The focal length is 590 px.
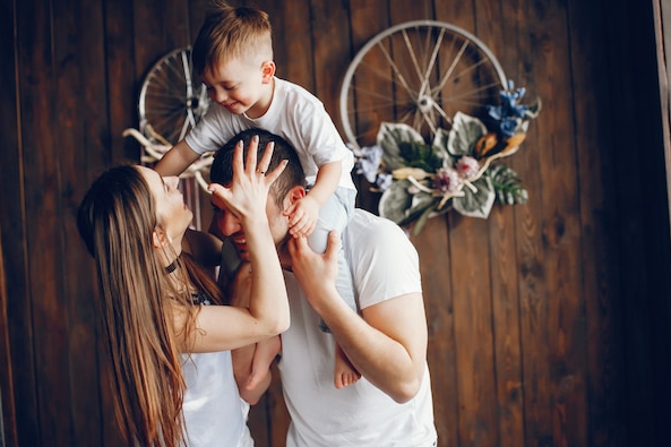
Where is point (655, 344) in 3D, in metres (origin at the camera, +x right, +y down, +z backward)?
(1.33, 0.50, -2.45)

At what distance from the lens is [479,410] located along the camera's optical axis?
8.22 feet

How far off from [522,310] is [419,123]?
895mm

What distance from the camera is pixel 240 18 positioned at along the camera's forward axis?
4.60 feet

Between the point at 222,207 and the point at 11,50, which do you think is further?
the point at 11,50

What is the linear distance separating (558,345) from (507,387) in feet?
0.91

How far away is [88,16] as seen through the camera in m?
2.48

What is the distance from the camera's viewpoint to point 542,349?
2.49m

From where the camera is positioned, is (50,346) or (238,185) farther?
(50,346)

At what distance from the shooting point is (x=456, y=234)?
2453 mm

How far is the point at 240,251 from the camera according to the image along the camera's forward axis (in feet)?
4.68

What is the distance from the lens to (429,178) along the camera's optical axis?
2.36m

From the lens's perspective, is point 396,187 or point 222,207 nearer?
point 222,207

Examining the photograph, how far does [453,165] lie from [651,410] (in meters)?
1.33

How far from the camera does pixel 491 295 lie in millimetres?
2481

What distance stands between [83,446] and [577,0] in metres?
2.80

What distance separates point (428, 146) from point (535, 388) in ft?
3.69

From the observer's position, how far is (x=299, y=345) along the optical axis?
55.8 inches

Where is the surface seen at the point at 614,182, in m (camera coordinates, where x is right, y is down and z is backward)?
(1.16, -0.17, -2.46)

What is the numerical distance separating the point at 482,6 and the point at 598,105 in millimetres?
633

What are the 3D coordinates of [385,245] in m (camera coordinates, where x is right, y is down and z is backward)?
(0.11, 0.05, -1.32)
